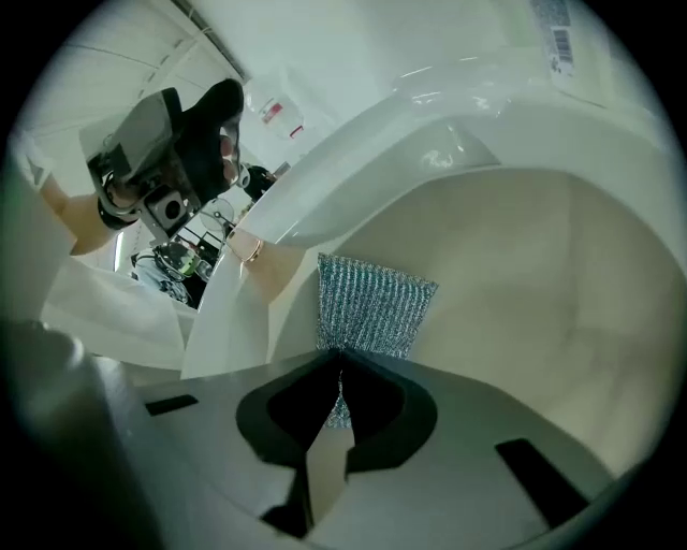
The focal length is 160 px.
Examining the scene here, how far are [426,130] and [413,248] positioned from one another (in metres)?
0.144

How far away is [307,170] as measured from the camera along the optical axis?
271 millimetres

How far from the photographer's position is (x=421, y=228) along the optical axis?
0.118m

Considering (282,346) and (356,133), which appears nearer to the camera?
(282,346)

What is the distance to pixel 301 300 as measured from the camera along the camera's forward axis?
117 millimetres

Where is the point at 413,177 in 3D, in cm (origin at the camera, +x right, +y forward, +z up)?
(7.5, 15.1, 10.1)

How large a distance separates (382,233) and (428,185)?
5.4cm

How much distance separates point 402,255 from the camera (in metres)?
0.121

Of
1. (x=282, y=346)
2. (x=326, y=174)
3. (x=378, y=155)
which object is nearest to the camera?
(x=282, y=346)

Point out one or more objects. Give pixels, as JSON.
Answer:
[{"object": "scrubber", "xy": [370, 306]}]

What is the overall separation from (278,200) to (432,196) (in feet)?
0.895

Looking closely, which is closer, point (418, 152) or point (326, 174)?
point (418, 152)

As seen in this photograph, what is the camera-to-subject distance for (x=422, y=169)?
148mm

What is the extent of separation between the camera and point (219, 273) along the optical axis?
0.207 metres

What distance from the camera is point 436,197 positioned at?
110 mm

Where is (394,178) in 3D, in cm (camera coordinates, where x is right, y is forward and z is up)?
(5.3, 15.2, 9.8)

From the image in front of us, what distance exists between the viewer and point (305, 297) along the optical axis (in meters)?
0.117
